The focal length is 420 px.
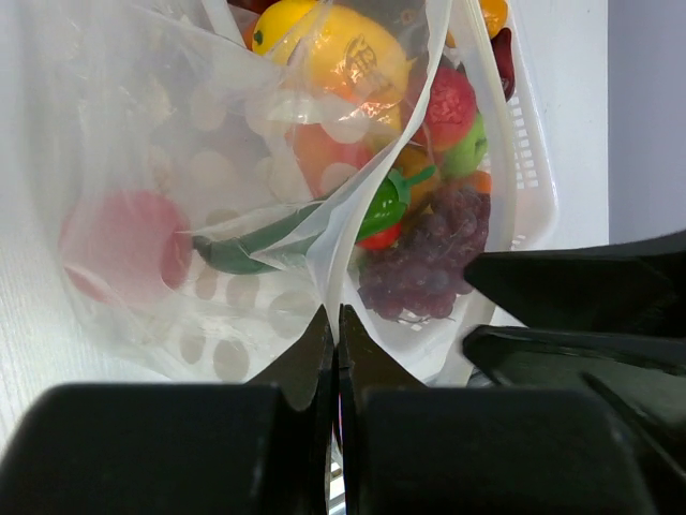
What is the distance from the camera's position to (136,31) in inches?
10.72

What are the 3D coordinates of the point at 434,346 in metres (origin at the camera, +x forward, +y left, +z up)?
(0.334, -0.072, -0.068)

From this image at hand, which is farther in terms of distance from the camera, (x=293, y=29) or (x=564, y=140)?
(x=564, y=140)

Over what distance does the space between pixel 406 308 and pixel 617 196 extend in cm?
61.1

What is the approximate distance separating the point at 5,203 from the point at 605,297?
34.0 centimetres

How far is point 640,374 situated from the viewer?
11.6 centimetres

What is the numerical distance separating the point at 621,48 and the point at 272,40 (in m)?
0.667

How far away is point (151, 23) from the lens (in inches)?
10.67

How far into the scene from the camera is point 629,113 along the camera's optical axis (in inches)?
27.01

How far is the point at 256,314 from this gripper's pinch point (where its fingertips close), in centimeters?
16.2

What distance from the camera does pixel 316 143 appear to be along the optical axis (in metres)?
0.269

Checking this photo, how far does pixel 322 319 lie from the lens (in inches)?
4.92

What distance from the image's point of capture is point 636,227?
0.717 meters

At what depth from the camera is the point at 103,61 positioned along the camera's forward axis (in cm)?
27.3

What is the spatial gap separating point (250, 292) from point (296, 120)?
0.393 feet

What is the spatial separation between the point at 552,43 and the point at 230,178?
51.0 centimetres

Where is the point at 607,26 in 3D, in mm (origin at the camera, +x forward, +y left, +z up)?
(629, -400, 358)

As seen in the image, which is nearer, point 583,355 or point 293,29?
point 583,355

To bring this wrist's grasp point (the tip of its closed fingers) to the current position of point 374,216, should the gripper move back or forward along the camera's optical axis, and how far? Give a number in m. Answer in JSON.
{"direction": "forward", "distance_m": 0.133}

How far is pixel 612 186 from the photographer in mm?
732

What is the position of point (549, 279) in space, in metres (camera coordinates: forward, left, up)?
(0.173, -0.085, -0.008)

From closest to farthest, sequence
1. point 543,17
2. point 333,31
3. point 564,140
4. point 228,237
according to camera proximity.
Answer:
point 333,31
point 228,237
point 543,17
point 564,140

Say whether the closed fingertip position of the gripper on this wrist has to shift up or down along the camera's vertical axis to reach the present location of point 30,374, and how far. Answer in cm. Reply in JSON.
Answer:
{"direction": "down", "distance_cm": 5.7}

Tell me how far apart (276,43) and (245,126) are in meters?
0.054

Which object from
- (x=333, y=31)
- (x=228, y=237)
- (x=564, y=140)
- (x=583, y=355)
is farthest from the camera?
(x=564, y=140)

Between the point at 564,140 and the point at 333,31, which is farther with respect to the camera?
the point at 564,140

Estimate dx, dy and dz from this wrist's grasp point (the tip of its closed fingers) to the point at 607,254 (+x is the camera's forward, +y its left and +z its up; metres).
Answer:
(0.016, -0.106, 0.022)
